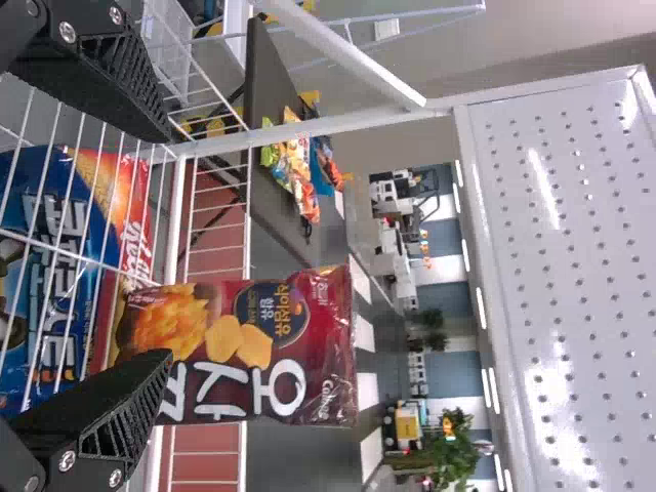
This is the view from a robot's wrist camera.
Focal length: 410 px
Prompt: Looking at this photo, what's the depth of point (107, 171), in millimeters? Leave out the unit.
Response: 421

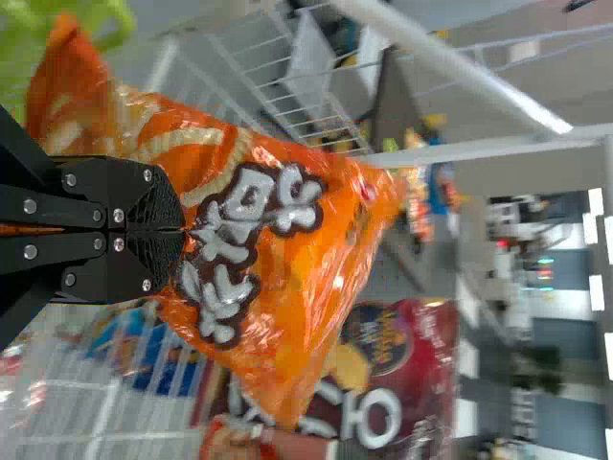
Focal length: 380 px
Prompt: Looking at this photo, what's the depth of point (3, 121), in millimeters? Leave out the unit.
Response: 95

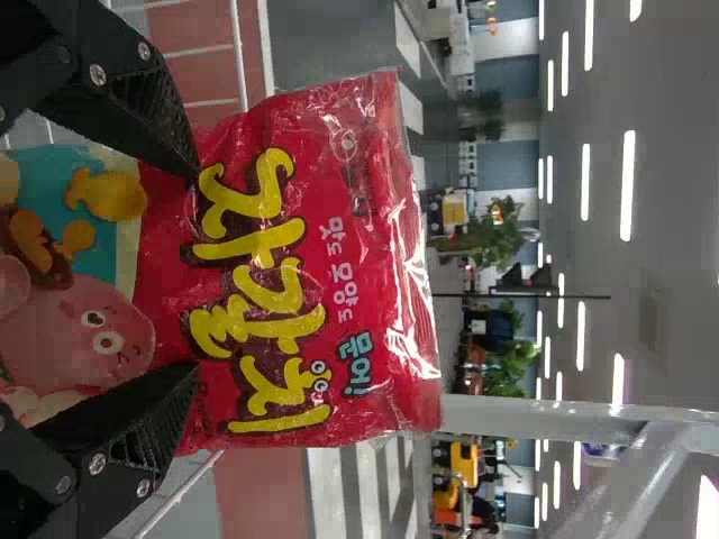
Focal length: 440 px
Prompt: Looking at this photo, what's the depth of point (163, 234), in millimeters? Leave out the unit.
Response: 158

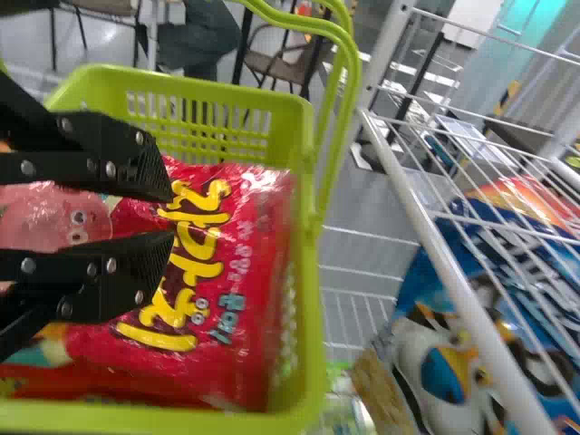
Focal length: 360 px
Prompt: Looking at this photo, what's the depth of point (539, 345), in millimeters? Leave out the unit.
Response: 267

